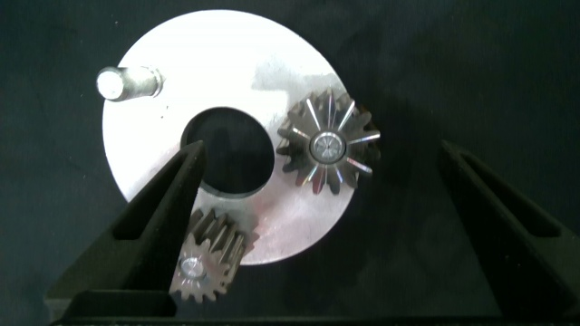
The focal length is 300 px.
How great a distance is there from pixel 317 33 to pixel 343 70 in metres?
0.02

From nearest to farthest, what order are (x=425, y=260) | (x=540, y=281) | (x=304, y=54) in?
1. (x=540, y=281)
2. (x=304, y=54)
3. (x=425, y=260)

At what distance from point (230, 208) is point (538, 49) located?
165 mm

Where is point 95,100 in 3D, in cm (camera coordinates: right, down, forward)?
(-10.8, -3.5, 15.9)

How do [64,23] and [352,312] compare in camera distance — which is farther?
[352,312]

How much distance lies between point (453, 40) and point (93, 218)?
0.736 ft

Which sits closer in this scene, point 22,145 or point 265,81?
point 265,81

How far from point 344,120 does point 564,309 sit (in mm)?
79

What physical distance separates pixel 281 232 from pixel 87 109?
12.7 cm

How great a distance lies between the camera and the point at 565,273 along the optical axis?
0.216 ft

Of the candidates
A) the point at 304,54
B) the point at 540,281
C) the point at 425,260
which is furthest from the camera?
the point at 425,260

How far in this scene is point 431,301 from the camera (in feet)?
0.59

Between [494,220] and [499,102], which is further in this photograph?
[499,102]

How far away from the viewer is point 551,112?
13.7cm

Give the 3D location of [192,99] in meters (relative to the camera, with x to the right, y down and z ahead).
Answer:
(-0.050, -0.032, 0.145)

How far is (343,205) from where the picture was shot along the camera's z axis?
6.17 inches

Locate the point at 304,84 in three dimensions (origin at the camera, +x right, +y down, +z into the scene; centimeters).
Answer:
(0.5, -3.7, 13.8)

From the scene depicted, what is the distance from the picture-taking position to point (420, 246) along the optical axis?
167 mm

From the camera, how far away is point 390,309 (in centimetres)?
18.4

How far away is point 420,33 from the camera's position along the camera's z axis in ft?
0.43

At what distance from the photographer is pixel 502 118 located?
0.14 meters

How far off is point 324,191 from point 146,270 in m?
0.10

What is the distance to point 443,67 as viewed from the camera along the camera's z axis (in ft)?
0.44
